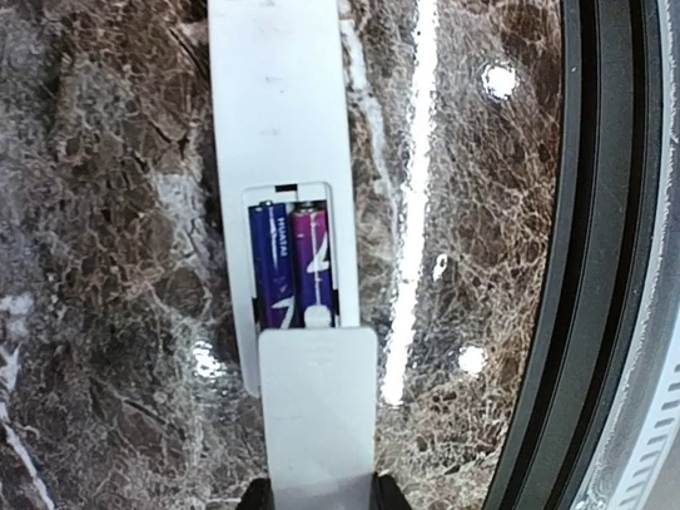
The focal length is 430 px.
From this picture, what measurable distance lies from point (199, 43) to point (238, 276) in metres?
0.074

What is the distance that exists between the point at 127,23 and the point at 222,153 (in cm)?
6.2

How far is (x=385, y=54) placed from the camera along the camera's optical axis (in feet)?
0.418

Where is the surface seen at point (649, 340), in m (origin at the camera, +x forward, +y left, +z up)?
(0.161, -0.144, -0.038)

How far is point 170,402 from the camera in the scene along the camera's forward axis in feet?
0.455

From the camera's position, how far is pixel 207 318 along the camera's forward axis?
135 mm

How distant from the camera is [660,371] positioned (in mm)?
166

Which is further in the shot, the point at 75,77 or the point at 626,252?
the point at 626,252

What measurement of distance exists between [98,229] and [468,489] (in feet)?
0.594

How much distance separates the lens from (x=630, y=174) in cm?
14.8

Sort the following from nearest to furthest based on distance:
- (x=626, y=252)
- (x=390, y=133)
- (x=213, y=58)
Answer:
(x=213, y=58) → (x=390, y=133) → (x=626, y=252)

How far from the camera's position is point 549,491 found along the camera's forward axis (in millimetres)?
173

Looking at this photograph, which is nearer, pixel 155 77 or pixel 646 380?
pixel 155 77

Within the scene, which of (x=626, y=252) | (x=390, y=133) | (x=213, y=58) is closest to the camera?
(x=213, y=58)

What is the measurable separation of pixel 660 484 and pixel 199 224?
0.955 ft

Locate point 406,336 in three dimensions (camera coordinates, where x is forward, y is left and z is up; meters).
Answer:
(0.146, -0.023, -0.028)

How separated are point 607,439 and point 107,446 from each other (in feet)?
0.739

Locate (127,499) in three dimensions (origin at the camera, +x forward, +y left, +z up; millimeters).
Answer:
(144, 88, -102)

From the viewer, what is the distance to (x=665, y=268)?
0.155 m

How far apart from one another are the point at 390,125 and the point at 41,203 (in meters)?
0.119

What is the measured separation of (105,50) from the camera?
0.374 ft

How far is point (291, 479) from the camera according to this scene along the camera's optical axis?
0.287 feet

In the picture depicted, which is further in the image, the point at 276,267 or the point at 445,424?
the point at 445,424
